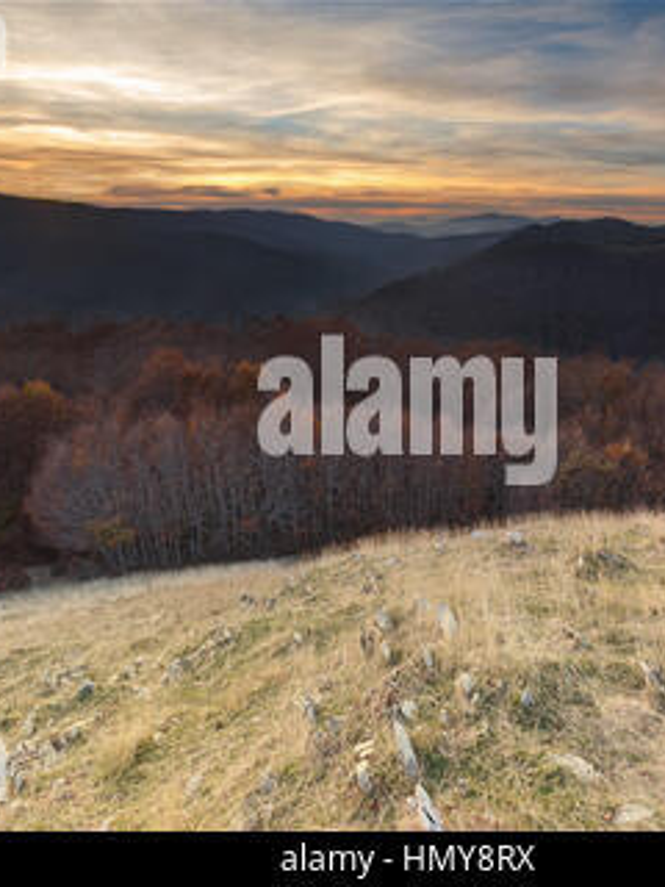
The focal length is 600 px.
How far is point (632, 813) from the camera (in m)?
4.586
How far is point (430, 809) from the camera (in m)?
4.605
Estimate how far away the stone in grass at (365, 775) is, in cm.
503.1
